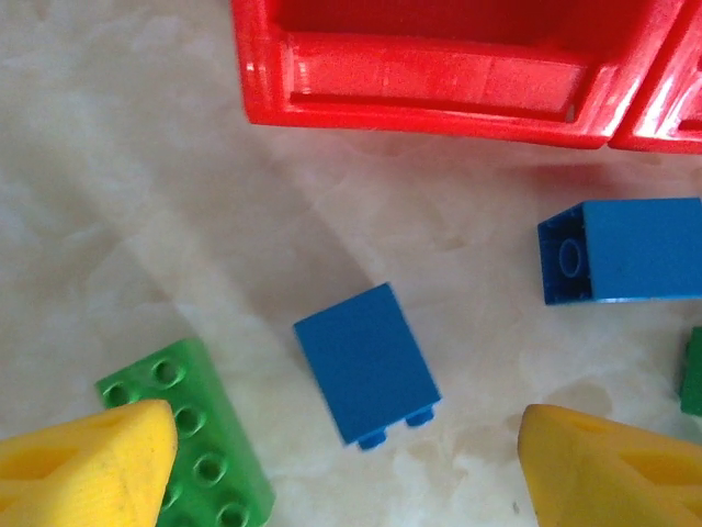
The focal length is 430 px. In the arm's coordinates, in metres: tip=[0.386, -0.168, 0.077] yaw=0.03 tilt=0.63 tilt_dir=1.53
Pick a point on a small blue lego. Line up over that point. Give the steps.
Small blue lego: at (368, 365)
Spot straight below the gripper: (340, 403)
Offset right in the picture ~ 0.007 m
Offset up in the picture ~ 0.011 m
Picture right, in the arm's axes = (cos(yaw), sin(yaw)) = (cos(0.03), sin(0.03)) = (1.000, 0.030)
Picture up, in the arm's axes = (-sin(yaw), cos(yaw)) = (-0.030, 1.000)
Move = offset right * picture right + offset up * picture up = 0.007 * (1.000, 0.030) + 0.011 * (-0.030, 1.000) = (0.007, 0.011) m
Target = tip + move = (0.386, -0.168) + (0.007, 0.011) = (0.393, -0.157) m
Distance to move = sqrt(0.007**2 + 0.011**2) = 0.013 m
Lined up already (within 0.02 m)? 0.013 < 0.02, so yes
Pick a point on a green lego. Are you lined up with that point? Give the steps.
Green lego: at (188, 434)
Spot straight below the gripper: (340, 403)
Offset right in the picture ~ -0.046 m
Offset up in the picture ~ -0.011 m
Picture right, in the arm's axes = (cos(yaw), sin(yaw)) = (cos(0.03), sin(0.03)) = (1.000, 0.030)
Picture up, in the arm's axes = (-sin(yaw), cos(yaw)) = (-0.030, 1.000)
Move = offset right * picture right + offset up * picture up = -0.046 * (1.000, 0.030) + (-0.011) * (-0.030, 1.000) = (-0.046, -0.012) m
Target = tip + move = (0.386, -0.168) + (-0.046, -0.012) = (0.340, -0.180) m
Distance to move = sqrt((-0.046)**2 + (-0.012)**2) = 0.048 m
Lined up (within 0.02 m)? 0.048 >= 0.02, so no
